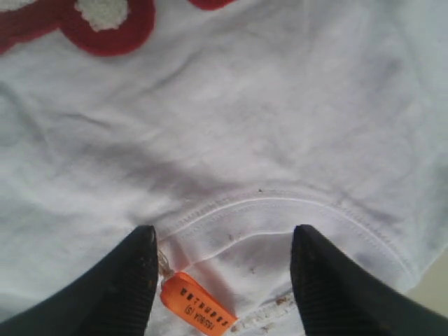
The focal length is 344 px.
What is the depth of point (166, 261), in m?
0.150
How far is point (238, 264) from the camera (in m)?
0.162
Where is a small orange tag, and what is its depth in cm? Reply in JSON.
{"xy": [194, 306], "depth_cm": 14.3}
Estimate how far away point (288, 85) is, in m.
0.156
